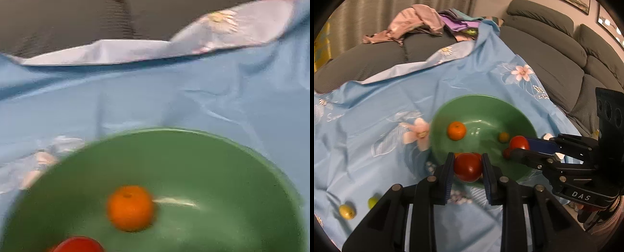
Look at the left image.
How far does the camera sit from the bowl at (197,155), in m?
Approximately 0.257 m
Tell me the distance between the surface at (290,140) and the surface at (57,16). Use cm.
Approximately 46.2 cm
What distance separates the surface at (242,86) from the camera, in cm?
Approximately 45.6 cm
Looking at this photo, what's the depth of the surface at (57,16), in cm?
Approximately 53.9 cm
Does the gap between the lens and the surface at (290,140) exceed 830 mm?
No
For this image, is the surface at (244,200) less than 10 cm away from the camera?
No
